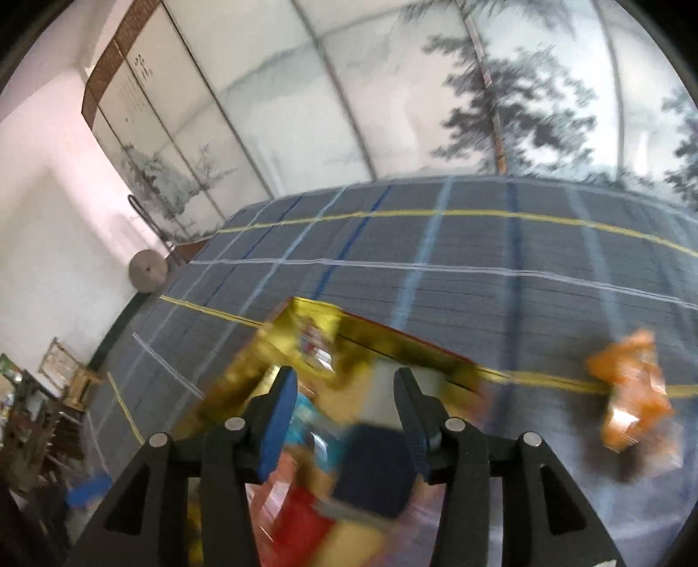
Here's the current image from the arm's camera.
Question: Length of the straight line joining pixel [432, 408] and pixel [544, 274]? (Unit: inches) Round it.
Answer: Roughly 8 inches.

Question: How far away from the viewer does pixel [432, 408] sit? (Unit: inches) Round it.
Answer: Estimated at 3 inches.

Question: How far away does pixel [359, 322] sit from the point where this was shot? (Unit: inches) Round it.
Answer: Roughly 8 inches from the viewpoint.

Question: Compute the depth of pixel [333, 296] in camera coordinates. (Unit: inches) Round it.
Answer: I'd estimate 11 inches.

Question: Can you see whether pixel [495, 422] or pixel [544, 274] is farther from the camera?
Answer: Pixel [544, 274].

